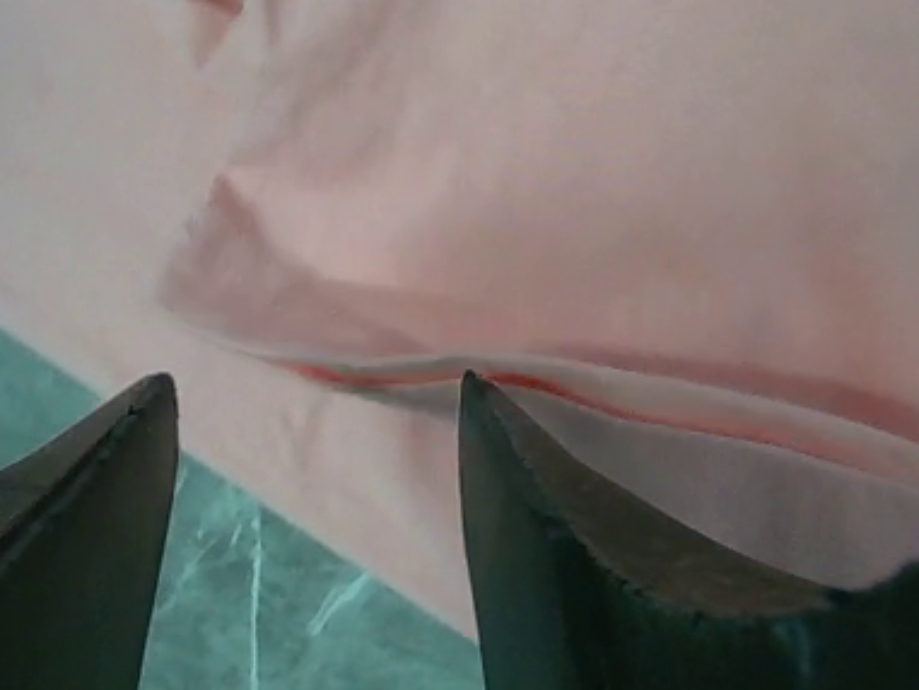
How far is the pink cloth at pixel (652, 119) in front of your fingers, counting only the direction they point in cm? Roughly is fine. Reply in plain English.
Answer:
The pink cloth at pixel (652, 119) is 5 cm ahead.
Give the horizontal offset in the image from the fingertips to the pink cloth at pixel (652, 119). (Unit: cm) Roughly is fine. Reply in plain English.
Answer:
Roughly 6 cm to the right for the pink cloth at pixel (652, 119).
